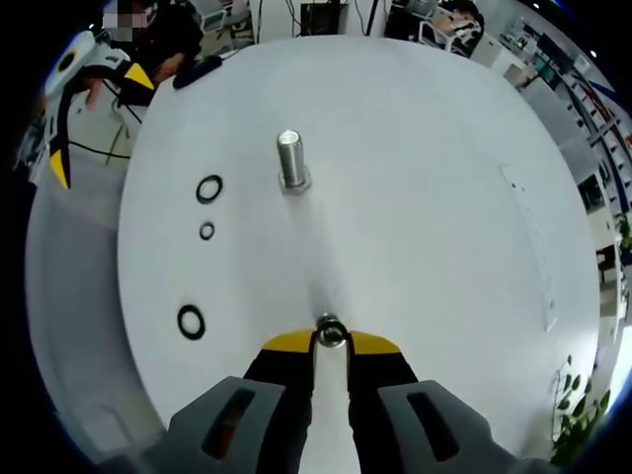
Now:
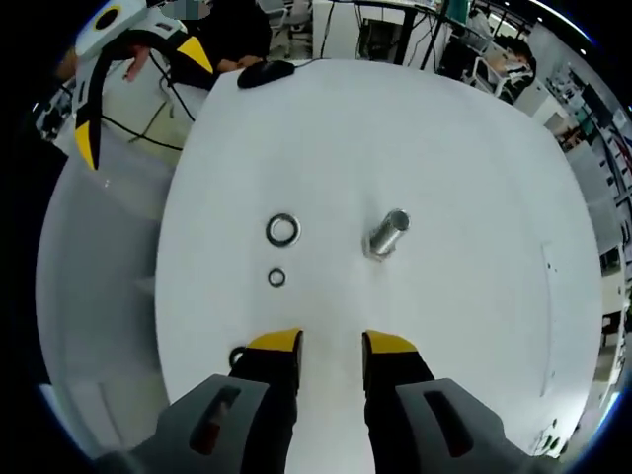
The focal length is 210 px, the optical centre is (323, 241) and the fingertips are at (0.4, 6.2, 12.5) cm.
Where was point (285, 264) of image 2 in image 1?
[214, 217]
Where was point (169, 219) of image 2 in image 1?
[124, 218]
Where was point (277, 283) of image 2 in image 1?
[208, 235]
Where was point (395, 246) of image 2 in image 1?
[311, 179]
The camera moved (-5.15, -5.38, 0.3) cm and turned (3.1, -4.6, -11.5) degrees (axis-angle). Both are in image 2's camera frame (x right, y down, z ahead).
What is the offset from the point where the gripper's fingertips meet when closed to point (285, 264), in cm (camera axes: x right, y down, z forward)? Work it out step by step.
In image 1: (214, 217)
Lens distortion: too large to triangulate
Depth ≈ 19.4 cm
Right of the camera = (x − centre x) × depth ÷ focal length = (285 − 323) × 19.4 ÷ 210 = -3.5 cm
Down from the camera = (y − centre y) × depth ÷ focal length = (264 − 241) × 19.4 ÷ 210 = 2.1 cm
From the fingertips = (right, down, depth) − fingertips = (-3.5, 2.1, 19.4) − (0.4, 6.2, 12.5) = (-3.9, -4.1, 6.9) cm
Between the fingers? no
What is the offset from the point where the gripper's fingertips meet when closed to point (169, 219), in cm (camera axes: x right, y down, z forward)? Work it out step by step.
In image 1: (124, 218)
Lens distortion: too large to triangulate
Depth ≈ 20.6 cm
Right of the camera ≈ -18.9 cm
Down from the camera ≈ -2.7 cm
From the fingertips = (right, down, depth) − fingertips = (-18.9, -2.7, 20.6) − (0.4, 6.2, 12.5) = (-19.3, -8.9, 8.1) cm
Between the fingers? no
